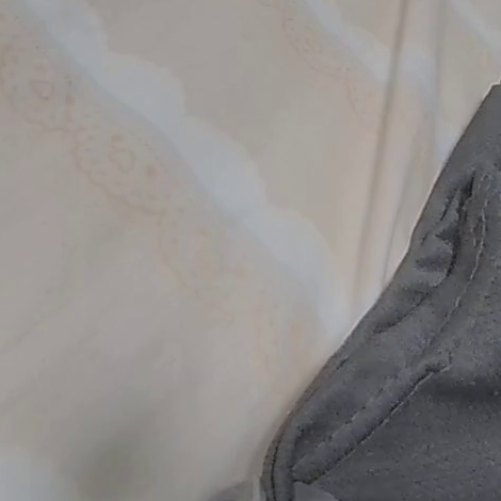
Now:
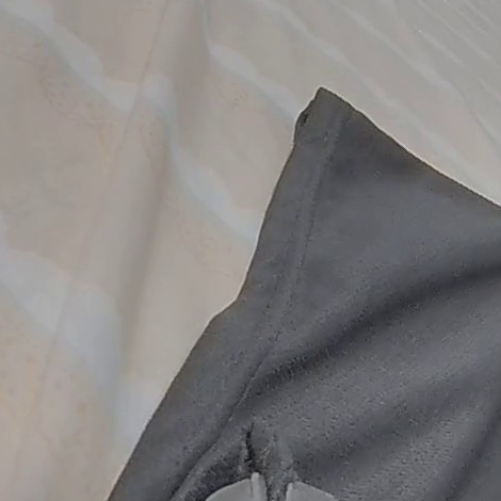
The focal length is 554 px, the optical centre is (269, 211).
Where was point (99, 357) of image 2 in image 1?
[424, 97]
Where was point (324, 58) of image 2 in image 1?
out of view
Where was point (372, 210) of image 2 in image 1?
out of view
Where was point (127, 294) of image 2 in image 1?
[434, 63]
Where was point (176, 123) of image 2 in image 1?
out of view
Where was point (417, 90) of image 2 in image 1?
out of view
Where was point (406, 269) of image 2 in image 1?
out of view
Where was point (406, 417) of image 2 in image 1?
out of view
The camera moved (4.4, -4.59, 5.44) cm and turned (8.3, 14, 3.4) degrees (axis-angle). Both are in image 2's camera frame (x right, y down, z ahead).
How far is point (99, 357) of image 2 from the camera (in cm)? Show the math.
Same point in image 1: (424, 97)
Lens distortion: too large to triangulate
Depth ≈ 12.3 cm
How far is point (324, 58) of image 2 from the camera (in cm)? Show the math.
Same point in image 1: out of view, so can't triangulate
Depth ≈ 29.5 cm
